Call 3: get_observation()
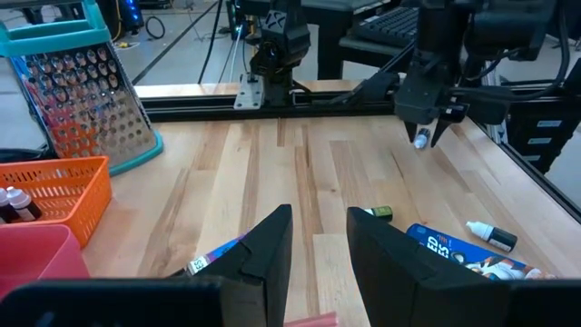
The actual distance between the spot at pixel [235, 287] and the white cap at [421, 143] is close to 19 inches.
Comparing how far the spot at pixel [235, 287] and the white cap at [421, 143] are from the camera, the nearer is the spot at pixel [235, 287].
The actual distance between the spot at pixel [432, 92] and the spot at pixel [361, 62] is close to 18 inches.
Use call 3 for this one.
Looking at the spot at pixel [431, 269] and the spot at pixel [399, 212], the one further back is the spot at pixel [399, 212].
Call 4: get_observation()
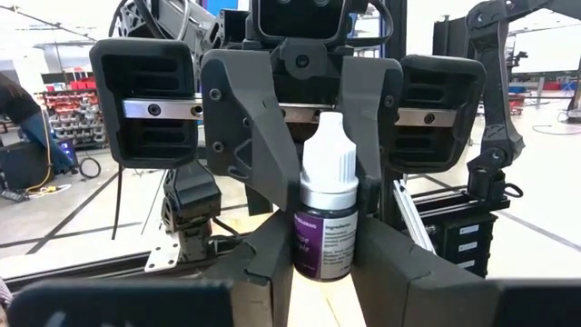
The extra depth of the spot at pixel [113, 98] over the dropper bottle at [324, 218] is 2 inches.
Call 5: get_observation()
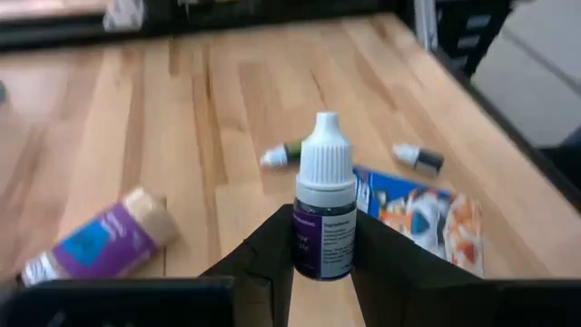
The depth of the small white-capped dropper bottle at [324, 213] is 3 inches.
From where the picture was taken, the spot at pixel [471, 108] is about 14 inches away.
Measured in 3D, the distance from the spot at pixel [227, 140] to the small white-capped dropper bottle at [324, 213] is 10 inches.
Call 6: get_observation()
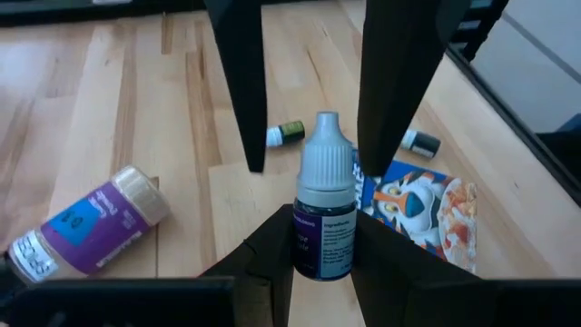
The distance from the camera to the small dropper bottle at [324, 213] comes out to 3 inches.
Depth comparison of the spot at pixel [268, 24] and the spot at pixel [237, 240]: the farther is the spot at pixel [268, 24].
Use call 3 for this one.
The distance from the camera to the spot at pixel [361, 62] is 30 inches.
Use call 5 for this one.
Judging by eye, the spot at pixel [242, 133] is 13 inches from the camera.
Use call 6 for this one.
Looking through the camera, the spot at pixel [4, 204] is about 10 inches away.
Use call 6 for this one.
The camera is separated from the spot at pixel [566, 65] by 71 inches.
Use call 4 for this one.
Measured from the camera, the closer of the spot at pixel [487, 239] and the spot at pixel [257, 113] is the spot at pixel [257, 113].
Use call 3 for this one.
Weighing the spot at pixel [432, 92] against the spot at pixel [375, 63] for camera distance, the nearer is the spot at pixel [432, 92].
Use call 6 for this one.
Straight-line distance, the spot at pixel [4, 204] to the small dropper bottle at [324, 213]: 12 inches.
